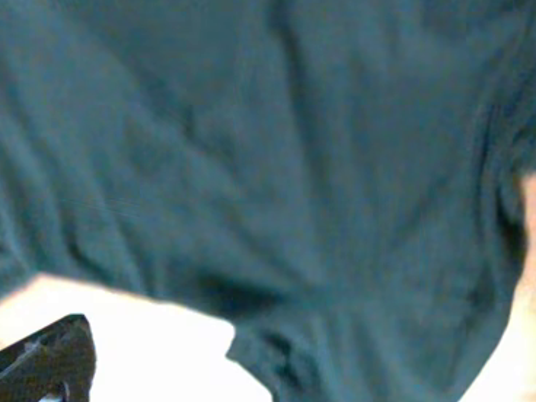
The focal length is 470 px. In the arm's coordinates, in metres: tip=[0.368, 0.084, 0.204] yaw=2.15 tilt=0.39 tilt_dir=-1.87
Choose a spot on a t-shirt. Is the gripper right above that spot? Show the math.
T-shirt: pixel (225, 112)
Where the gripper would land: (409, 190)
Gap right in the picture ≈ -0.128 m
Gap up in the picture ≈ 0.049 m
Picture right, in the arm's axes = (cos(yaw), sin(yaw)) = (cos(2.15), sin(2.15)) = (-0.547, 0.837)
Picture up, in the arm's axes = (-sin(yaw), cos(yaw)) = (-0.837, -0.547)
Move = gap right * picture right + gap up * picture up = -0.128 * (-0.547, 0.837) + 0.049 * (-0.837, -0.547) = (0.029, -0.134) m
Goal = tip + move = (0.368, 0.084) + (0.029, -0.134) = (0.397, -0.050) m
Length of the move = sqrt(0.029^2 + (-0.134)^2) = 0.137 m
Lined up (within 0.02 m)? 0.137 >= 0.02, so no
